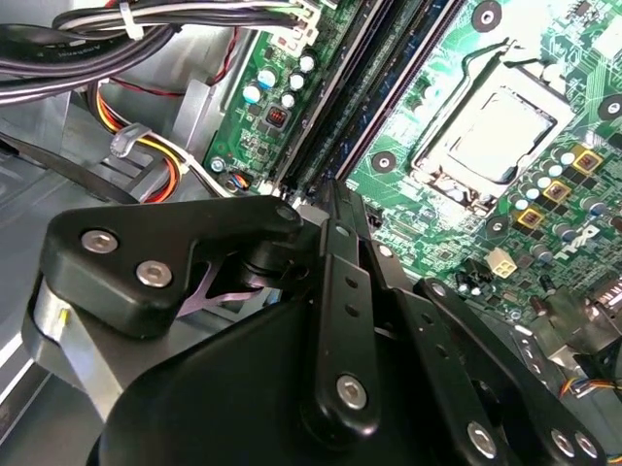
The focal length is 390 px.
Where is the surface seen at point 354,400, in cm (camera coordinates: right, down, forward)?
(0.7, 2.7, 6.1)

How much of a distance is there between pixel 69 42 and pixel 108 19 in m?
0.02

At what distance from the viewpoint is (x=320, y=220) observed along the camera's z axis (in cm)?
13.3

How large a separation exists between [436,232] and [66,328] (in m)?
0.19

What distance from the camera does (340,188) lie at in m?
0.16

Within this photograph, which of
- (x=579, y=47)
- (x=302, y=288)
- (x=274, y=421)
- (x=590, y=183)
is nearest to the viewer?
(x=274, y=421)

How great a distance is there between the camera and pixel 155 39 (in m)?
0.13

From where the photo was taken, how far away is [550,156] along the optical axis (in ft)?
0.62

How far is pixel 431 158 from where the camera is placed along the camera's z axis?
19.0 centimetres

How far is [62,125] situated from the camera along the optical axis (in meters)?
0.15

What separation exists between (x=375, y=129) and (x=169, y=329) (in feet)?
0.46

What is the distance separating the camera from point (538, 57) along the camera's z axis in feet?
0.54

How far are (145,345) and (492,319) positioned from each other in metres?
0.24

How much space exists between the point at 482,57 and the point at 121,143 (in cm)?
16.0

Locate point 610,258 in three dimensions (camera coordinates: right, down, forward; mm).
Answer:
(174, 16, 220)

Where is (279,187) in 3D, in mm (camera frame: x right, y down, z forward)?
(-15, -21, 189)

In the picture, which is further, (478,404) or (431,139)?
(431,139)

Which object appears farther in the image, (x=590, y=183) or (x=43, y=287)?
(x=590, y=183)

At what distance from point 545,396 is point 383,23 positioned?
0.475 ft

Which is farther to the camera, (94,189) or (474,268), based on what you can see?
(474,268)

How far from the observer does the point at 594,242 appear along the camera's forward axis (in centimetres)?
21.5

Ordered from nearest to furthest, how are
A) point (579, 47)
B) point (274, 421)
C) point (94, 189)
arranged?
point (274, 421)
point (94, 189)
point (579, 47)

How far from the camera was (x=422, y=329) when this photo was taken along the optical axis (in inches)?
3.47
